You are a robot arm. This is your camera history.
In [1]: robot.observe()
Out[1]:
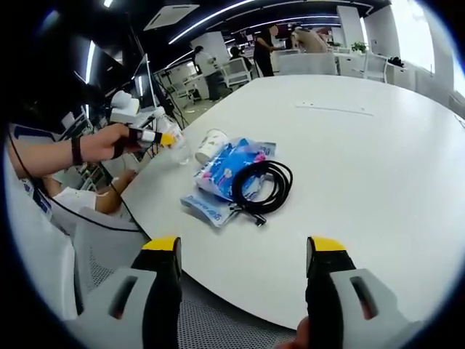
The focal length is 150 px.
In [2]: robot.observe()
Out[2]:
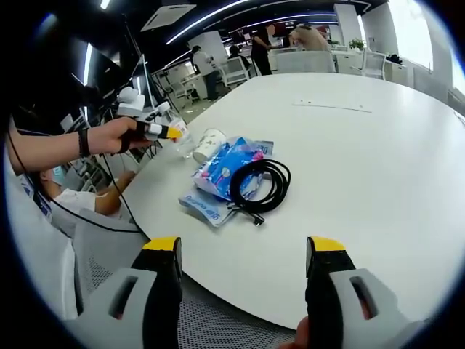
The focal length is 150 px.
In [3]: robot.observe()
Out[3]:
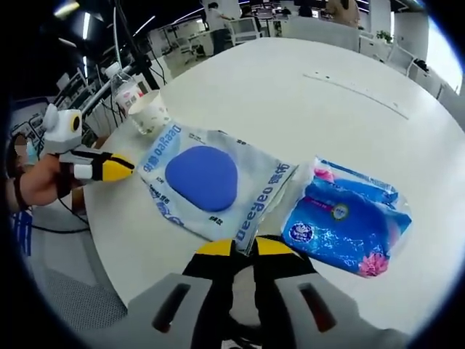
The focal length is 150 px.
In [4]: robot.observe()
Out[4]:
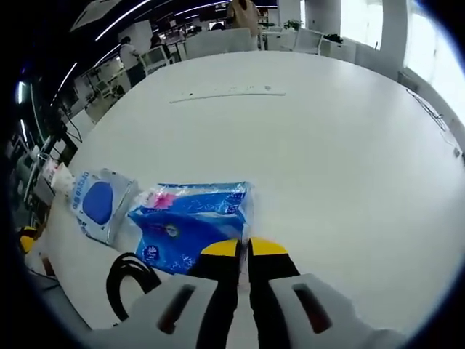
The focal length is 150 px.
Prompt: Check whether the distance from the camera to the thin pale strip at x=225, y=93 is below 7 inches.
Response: no

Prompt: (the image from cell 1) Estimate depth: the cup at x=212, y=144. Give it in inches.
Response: 14.1 inches

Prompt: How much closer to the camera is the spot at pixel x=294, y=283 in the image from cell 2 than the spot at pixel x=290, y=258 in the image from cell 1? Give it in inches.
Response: 1.2 inches

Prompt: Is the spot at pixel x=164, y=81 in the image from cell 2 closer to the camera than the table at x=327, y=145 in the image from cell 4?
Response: no

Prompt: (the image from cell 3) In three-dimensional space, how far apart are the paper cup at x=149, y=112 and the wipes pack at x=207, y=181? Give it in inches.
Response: 5.9 inches

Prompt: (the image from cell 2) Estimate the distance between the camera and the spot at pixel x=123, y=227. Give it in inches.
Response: 11.1 inches

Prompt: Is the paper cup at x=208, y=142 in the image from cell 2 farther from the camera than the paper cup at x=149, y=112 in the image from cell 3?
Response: yes

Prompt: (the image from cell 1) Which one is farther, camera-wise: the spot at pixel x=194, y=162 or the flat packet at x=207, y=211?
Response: the spot at pixel x=194, y=162

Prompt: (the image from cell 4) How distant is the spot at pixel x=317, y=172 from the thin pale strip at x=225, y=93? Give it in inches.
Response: 12.6 inches

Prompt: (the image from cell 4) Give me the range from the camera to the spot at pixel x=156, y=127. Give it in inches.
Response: 13.4 inches

